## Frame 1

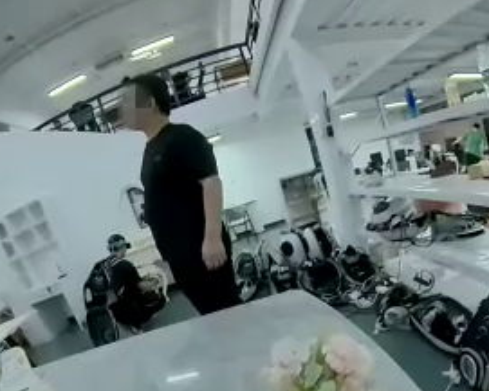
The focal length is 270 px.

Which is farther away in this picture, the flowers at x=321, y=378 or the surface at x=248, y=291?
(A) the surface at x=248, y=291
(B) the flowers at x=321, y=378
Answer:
(A) the surface at x=248, y=291
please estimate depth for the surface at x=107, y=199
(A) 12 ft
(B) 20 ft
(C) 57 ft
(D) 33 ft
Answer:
(A) 12 ft
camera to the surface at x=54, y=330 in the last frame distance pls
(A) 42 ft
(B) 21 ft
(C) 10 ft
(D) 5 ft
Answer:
(C) 10 ft
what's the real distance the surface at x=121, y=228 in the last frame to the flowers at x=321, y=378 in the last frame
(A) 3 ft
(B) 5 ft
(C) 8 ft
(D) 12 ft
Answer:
(D) 12 ft
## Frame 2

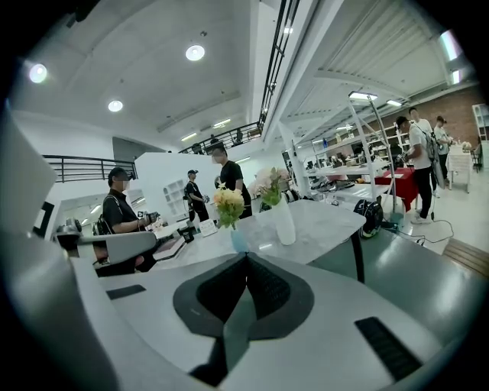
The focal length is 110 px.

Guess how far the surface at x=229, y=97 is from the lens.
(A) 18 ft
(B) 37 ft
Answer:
(A) 18 ft
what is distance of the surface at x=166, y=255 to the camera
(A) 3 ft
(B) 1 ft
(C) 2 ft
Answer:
(C) 2 ft
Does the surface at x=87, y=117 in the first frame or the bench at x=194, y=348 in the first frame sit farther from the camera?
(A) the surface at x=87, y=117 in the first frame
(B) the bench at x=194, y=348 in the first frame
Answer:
(A) the surface at x=87, y=117 in the first frame
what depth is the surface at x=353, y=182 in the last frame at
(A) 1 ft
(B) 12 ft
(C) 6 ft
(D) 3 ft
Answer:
(C) 6 ft
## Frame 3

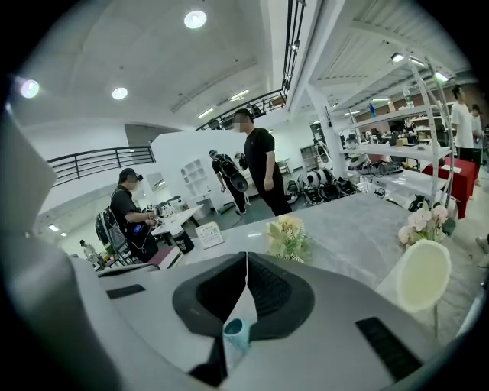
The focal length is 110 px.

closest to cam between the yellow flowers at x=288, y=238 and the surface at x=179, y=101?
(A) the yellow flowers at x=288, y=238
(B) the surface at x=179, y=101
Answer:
(A) the yellow flowers at x=288, y=238
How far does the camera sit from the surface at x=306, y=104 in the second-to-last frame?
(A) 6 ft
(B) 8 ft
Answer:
(B) 8 ft
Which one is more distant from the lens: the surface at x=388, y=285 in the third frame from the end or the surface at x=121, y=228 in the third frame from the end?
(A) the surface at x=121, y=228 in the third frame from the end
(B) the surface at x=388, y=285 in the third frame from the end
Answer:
(A) the surface at x=121, y=228 in the third frame from the end
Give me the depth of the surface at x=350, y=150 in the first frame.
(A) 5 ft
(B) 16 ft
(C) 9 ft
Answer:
(C) 9 ft
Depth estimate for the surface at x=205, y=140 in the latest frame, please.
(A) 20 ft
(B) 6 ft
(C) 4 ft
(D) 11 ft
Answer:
(D) 11 ft
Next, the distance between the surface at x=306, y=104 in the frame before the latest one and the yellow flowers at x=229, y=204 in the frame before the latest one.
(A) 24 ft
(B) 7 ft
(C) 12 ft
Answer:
(C) 12 ft
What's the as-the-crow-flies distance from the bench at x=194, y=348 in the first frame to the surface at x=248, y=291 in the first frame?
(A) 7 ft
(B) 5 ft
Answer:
(A) 7 ft
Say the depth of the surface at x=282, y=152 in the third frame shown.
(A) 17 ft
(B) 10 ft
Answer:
(A) 17 ft
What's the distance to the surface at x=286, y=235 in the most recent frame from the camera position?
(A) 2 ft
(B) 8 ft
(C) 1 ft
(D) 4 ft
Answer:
(C) 1 ft
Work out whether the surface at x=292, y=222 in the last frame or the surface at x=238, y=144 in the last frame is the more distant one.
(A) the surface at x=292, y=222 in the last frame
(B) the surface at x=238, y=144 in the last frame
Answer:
(B) the surface at x=238, y=144 in the last frame
